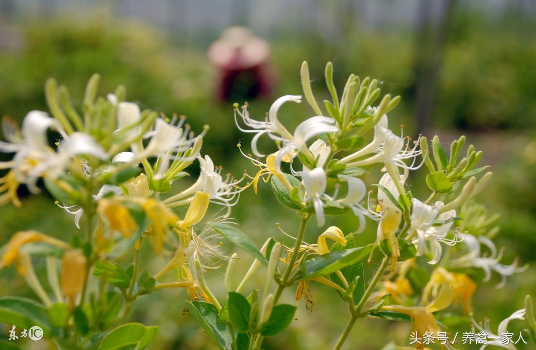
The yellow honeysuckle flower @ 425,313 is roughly 1.6 centimeters across.
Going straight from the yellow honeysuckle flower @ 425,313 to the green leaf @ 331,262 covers 6.7 centimeters.
